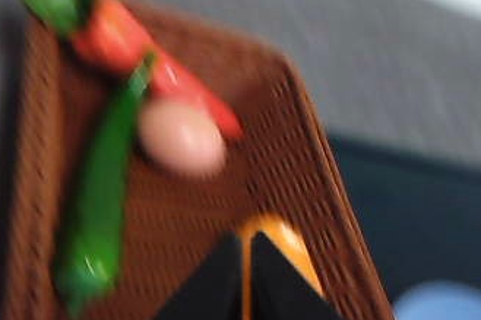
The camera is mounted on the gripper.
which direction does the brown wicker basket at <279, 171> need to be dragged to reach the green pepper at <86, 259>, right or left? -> Left
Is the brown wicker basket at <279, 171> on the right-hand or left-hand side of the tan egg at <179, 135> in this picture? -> Right
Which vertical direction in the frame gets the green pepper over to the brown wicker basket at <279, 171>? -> Up
